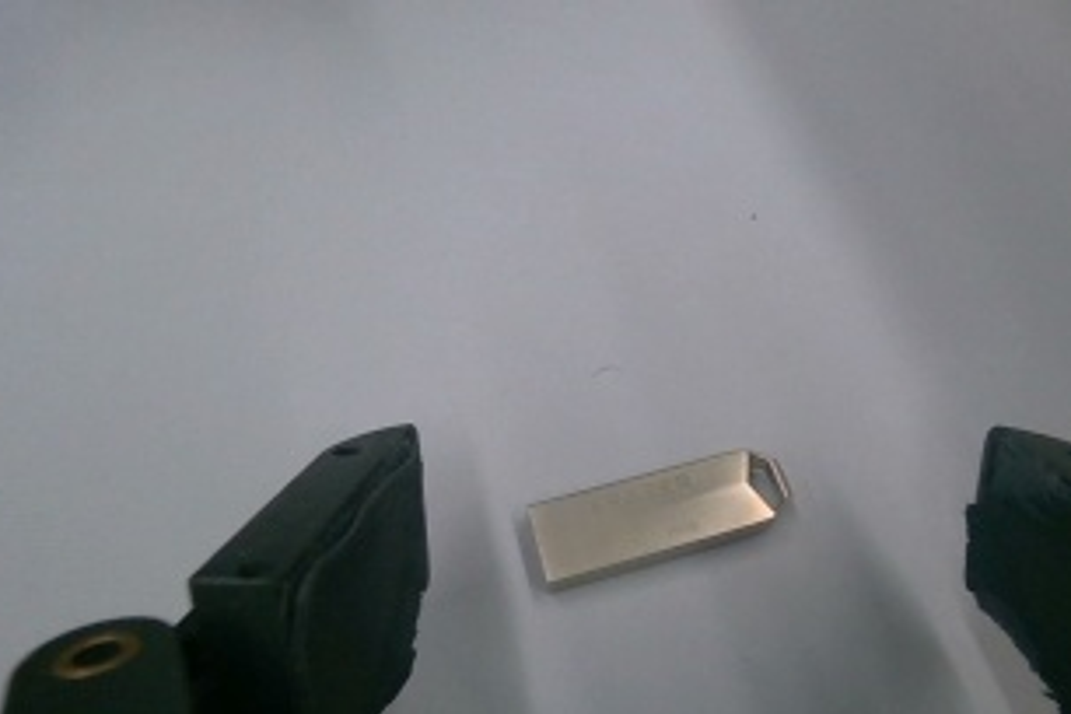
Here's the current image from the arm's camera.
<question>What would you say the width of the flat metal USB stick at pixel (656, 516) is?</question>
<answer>12 mm</answer>
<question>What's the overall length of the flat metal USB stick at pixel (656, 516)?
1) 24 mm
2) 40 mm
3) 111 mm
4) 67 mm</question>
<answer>2)</answer>
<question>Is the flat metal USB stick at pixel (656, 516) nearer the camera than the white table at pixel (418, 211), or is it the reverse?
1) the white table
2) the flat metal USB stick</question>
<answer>2)</answer>
